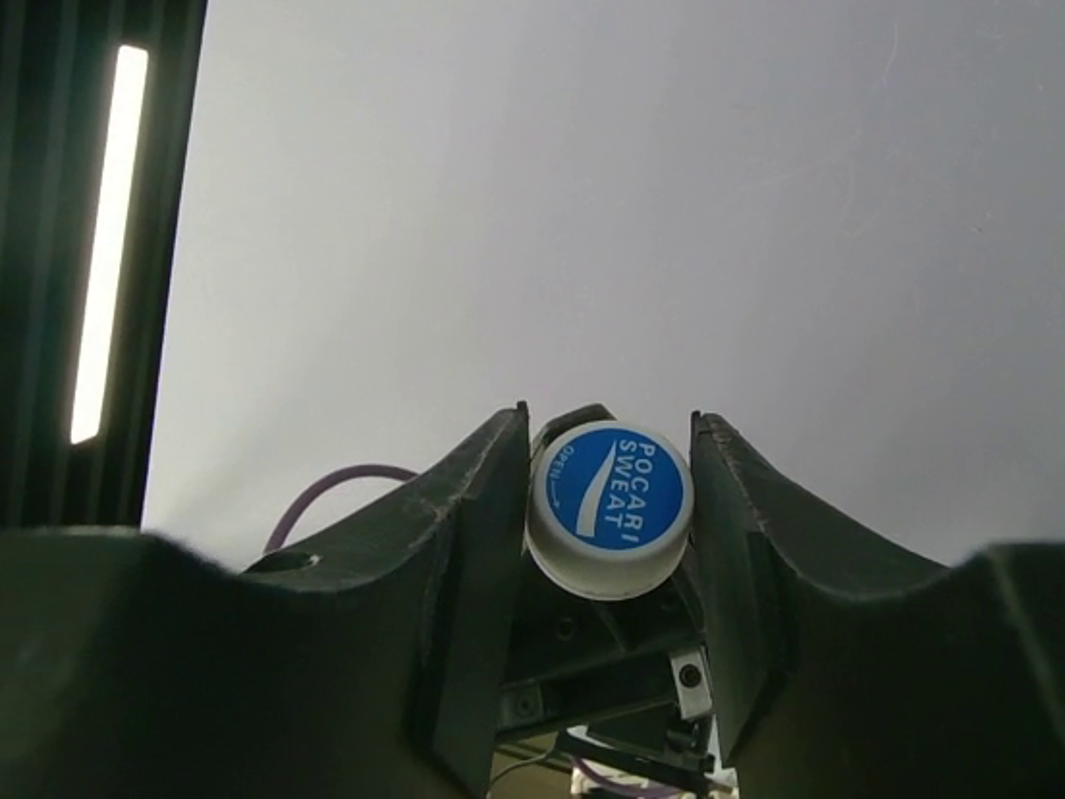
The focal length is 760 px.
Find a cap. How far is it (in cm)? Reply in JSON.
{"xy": [610, 508], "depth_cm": 13.3}
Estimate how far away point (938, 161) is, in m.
0.674
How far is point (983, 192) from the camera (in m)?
0.676
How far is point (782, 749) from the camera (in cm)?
7.3
